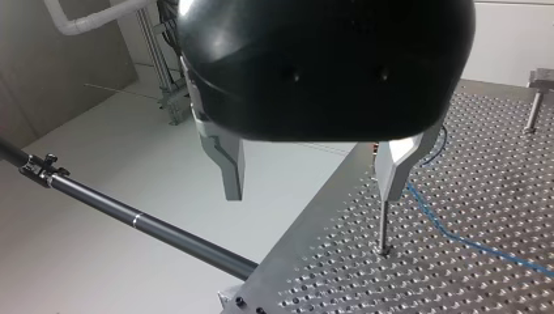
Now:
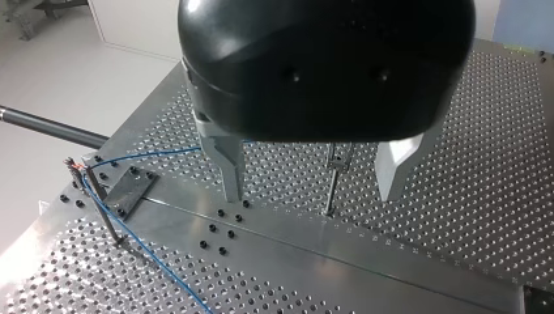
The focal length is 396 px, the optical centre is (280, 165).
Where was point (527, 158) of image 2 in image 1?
out of view
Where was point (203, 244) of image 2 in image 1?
out of view
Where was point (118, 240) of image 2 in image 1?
out of view
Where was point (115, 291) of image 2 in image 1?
out of view
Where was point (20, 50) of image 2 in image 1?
[168, 134]
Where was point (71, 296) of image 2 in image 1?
out of view
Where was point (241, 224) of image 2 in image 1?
out of view
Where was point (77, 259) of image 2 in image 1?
out of view
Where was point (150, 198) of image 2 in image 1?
out of view
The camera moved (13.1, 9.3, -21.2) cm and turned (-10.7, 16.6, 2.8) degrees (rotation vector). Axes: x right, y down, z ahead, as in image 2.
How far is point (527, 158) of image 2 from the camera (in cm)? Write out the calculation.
In image 1: out of view, so can't triangulate
Depth ≈ 73.4 cm
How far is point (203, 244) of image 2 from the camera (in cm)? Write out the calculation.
In image 1: out of view, so can't triangulate
Depth ≈ 58.7 cm
